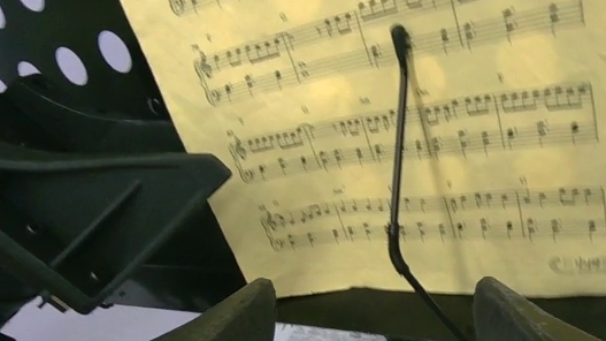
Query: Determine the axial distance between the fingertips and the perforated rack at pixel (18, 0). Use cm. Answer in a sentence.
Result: The perforated rack at pixel (18, 0) is 19.2 centimetres ahead.
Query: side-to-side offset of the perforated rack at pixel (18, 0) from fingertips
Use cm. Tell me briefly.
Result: Best guess: 20.2 centimetres to the left.
